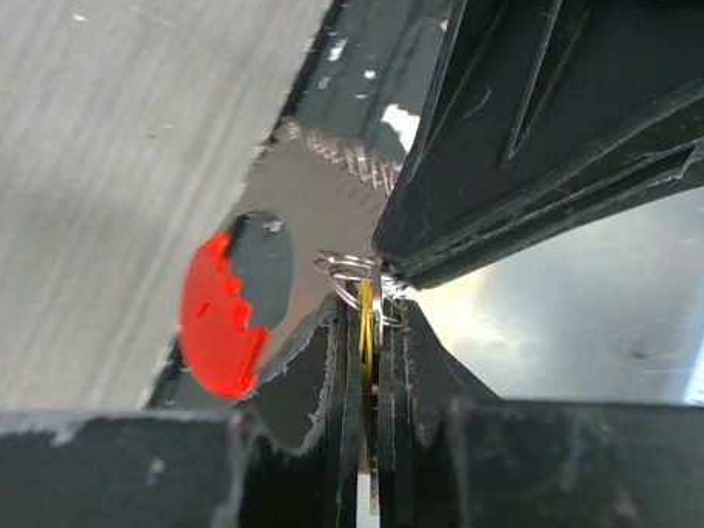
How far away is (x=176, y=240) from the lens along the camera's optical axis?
38.5 centimetres

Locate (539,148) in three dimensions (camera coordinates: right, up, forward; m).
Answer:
(0.037, 0.023, 0.117)

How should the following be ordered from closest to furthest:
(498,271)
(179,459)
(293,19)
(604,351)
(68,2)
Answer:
1. (179,459)
2. (68,2)
3. (293,19)
4. (498,271)
5. (604,351)

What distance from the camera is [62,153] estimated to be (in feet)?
1.164

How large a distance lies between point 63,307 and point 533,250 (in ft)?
1.129

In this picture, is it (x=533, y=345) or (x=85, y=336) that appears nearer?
(x=85, y=336)

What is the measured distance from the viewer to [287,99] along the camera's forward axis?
40.2cm

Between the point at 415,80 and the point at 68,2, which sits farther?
the point at 415,80

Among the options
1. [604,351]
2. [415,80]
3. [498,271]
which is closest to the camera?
[415,80]

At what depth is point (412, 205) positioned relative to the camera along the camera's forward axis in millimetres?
134

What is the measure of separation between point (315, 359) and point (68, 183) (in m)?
0.311

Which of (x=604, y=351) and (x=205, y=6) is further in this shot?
(x=604, y=351)

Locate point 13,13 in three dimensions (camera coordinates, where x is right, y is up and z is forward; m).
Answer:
(-0.189, 0.140, 0.337)

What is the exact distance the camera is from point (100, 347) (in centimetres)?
37.5

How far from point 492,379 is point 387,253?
38.0cm

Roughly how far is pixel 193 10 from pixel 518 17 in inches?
11.72

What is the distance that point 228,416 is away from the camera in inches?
1.36

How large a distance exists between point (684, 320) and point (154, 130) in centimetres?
50.5

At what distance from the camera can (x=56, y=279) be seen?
0.362m

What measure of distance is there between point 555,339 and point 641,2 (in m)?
0.432

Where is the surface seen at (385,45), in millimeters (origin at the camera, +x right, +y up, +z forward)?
(24, 156, 422)

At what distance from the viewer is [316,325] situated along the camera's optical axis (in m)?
0.116

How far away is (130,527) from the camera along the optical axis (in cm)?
3.1
